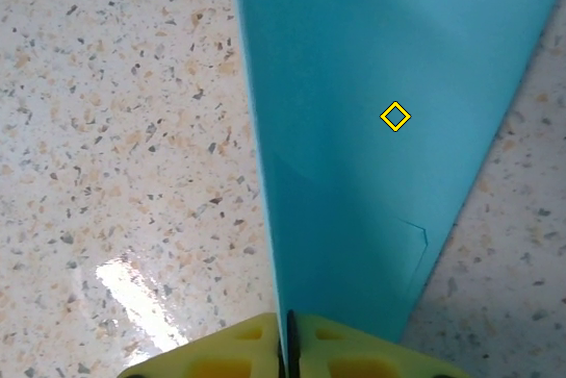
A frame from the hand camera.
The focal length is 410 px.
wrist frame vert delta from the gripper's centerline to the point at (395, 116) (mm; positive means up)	41
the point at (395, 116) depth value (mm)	106
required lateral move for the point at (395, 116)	right
